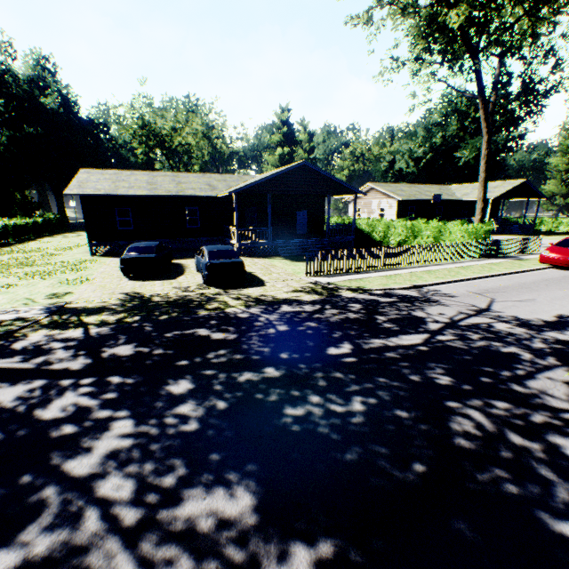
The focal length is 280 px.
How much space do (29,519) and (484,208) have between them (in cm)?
2625

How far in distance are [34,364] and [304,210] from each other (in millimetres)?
23820

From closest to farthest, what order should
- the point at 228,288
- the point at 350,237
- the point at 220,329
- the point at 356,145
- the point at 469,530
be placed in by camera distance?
the point at 469,530 < the point at 220,329 < the point at 228,288 < the point at 350,237 < the point at 356,145

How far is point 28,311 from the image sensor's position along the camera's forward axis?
381 inches

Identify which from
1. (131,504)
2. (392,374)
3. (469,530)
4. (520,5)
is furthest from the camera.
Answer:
(520,5)

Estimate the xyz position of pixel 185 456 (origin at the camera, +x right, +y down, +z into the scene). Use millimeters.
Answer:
(-1421, 2466, 4078)

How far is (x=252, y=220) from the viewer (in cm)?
3569

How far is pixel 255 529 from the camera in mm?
3154

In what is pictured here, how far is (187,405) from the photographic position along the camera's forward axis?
5.12m

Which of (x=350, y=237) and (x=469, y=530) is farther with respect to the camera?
(x=350, y=237)

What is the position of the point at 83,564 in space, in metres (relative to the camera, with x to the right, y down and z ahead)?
(-2.01, 2.81, 2.85)

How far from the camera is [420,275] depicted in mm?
14516

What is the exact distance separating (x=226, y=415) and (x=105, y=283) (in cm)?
1193

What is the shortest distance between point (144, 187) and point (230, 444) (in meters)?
22.8

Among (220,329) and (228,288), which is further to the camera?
(228,288)

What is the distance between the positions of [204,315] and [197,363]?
3.06 m

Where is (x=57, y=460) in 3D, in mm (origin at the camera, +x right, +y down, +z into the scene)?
(-3206, 2491, 4016)

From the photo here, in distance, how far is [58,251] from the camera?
24.2 metres

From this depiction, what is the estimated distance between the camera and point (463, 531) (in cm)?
313

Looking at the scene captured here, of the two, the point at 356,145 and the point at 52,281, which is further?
the point at 356,145

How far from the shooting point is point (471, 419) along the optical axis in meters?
4.77

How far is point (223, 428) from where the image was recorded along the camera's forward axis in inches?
181

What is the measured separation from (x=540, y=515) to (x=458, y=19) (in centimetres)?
2210
